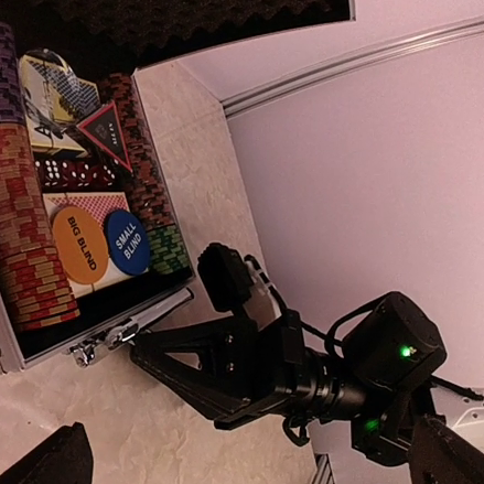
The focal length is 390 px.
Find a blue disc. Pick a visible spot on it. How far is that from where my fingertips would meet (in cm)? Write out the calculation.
Where the fingertips would meet: at (248, 449), depth ≈ 9.4 cm
Blue disc: at (128, 244), depth ≈ 25.6 cm
Forward = object depth − fingertip depth = 25.6 − 9.4 = 16.2 cm
Right of the fingertips ≈ -7.9 cm
Down from the fingertips ≈ -5.9 cm
Straight-line distance = √(forward² + right² + down²) = √(16.2² + (-7.9)² + (-5.9)²) = 19.0 cm
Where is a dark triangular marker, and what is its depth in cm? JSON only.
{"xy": [101, 126], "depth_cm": 25.8}
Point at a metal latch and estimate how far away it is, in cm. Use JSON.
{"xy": [94, 348], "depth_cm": 20.9}
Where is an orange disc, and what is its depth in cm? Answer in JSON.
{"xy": [82, 245], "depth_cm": 21.9}
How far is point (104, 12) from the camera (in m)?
0.228
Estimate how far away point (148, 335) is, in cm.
23.9
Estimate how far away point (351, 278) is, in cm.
68.9
